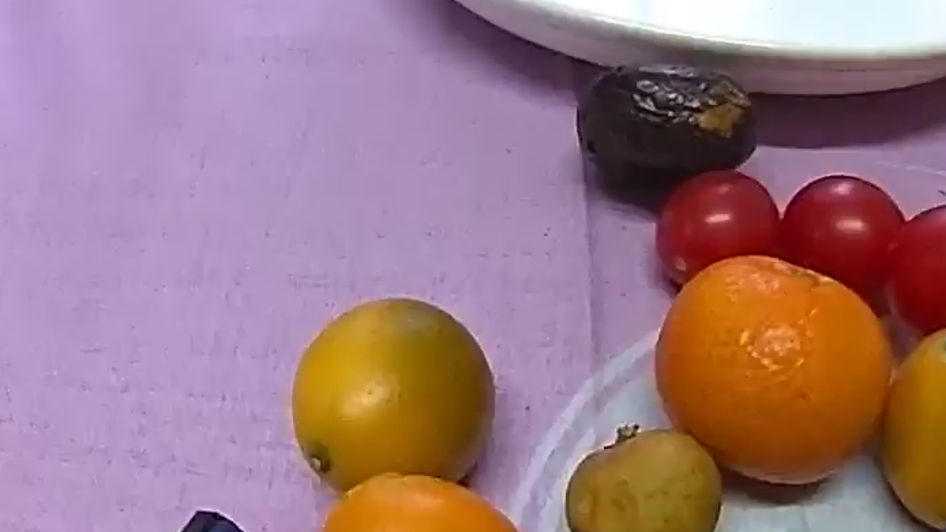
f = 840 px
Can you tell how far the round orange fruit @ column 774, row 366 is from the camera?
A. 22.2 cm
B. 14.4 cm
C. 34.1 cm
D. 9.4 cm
B.
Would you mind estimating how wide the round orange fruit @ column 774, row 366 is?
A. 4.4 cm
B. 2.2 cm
A.
